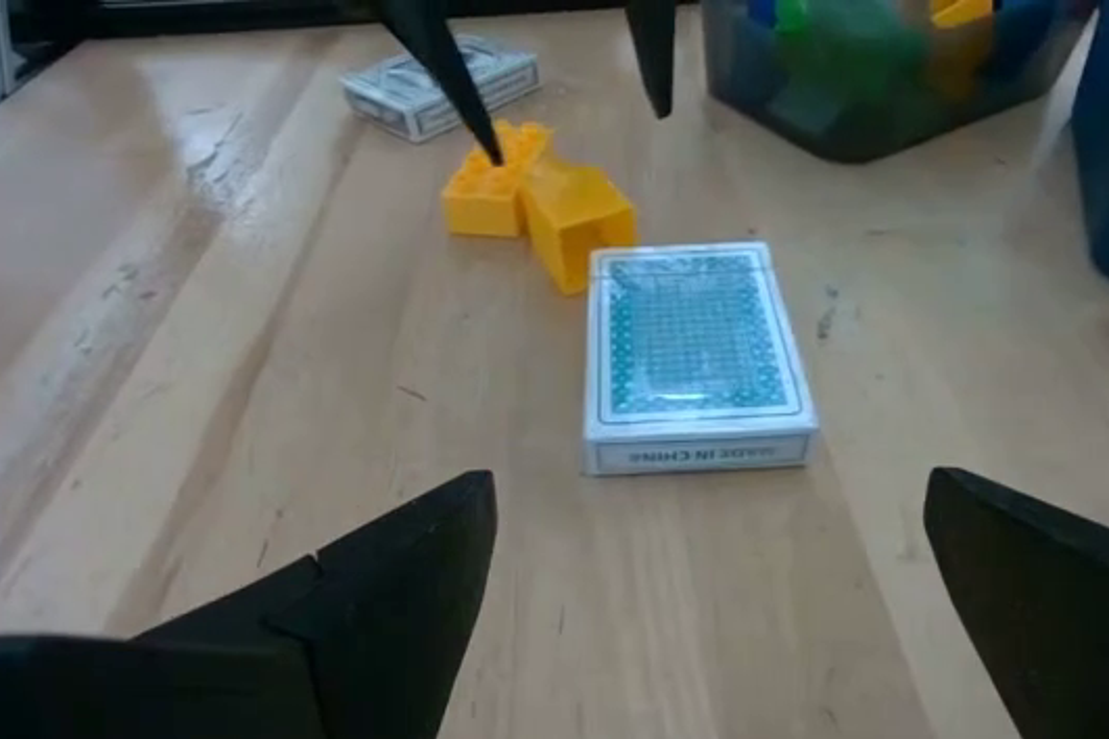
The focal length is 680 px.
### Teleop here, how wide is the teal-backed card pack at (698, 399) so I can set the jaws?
about 6.4 cm

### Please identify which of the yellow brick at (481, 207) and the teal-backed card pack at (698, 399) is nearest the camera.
the teal-backed card pack

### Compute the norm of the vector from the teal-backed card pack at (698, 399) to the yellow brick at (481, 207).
about 14.2 cm

